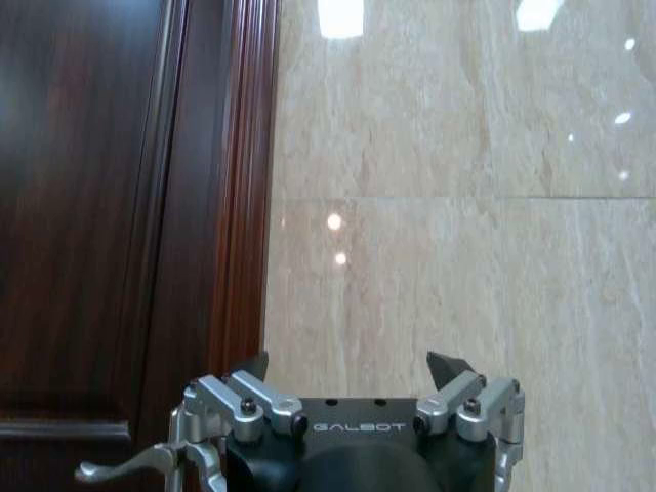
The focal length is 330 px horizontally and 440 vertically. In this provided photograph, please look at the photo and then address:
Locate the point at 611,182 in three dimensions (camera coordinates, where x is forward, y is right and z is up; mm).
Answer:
(374, 318, 56)

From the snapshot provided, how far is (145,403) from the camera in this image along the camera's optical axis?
17.83 inches

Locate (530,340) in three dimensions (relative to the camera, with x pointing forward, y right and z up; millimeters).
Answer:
(344, 208, -71)

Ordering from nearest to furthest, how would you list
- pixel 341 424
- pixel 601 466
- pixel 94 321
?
pixel 341 424, pixel 601 466, pixel 94 321

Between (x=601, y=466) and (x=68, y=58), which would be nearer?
(x=601, y=466)

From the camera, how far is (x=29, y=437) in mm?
448

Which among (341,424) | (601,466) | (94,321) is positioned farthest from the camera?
(94,321)

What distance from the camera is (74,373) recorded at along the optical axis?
46.8 cm

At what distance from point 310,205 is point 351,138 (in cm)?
8.0

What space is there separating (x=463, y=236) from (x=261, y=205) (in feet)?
0.738

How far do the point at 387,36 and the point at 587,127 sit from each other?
25.3 cm

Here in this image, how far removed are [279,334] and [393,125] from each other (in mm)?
228

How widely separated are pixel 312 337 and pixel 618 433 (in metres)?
0.310

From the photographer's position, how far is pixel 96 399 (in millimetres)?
460

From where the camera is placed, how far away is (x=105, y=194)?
521mm

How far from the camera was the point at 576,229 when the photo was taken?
0.365 metres

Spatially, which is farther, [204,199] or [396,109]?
[204,199]

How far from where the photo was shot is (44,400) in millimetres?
463

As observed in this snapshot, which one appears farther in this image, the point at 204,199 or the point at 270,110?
the point at 204,199

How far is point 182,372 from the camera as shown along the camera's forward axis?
45.7 cm

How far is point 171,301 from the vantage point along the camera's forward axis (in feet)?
1.568

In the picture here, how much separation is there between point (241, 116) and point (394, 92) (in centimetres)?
18.7

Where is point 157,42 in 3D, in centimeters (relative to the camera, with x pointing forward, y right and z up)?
(56.9, -29.8, 26.7)
